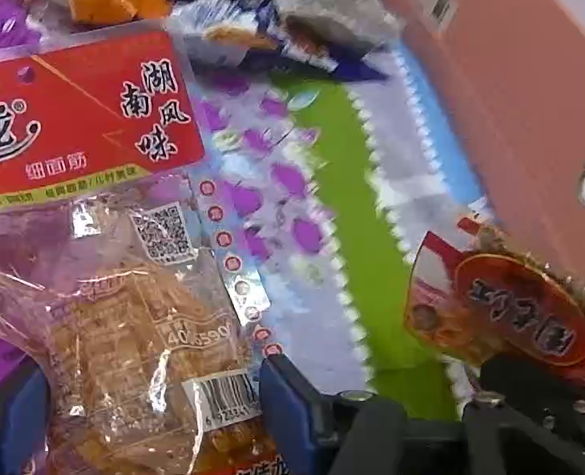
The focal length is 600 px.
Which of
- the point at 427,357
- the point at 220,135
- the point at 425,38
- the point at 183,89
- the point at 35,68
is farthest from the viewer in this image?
the point at 425,38

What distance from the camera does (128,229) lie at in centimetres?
16.5

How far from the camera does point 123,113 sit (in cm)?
17.4

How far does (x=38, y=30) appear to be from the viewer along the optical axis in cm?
26.0

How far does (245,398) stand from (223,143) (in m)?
0.162

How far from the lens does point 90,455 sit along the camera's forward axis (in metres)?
0.126

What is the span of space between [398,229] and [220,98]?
11.5 centimetres

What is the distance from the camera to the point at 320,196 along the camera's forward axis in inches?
11.47

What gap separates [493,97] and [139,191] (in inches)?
10.27

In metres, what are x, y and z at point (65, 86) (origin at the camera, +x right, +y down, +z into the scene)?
(-0.066, -0.045, 0.165)

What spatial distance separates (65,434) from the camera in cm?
12.6

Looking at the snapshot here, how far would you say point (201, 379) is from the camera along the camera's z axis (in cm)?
14.5

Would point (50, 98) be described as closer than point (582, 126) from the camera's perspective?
Yes

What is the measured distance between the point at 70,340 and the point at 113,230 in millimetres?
36

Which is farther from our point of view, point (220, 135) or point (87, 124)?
point (220, 135)

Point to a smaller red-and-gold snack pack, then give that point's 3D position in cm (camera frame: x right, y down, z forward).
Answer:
[522,317], at (7.7, 2.6, 18.9)

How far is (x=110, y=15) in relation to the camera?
11.53 inches

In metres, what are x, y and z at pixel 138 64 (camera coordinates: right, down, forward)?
(-0.047, -0.055, 0.179)

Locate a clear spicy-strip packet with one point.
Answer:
[97,269]
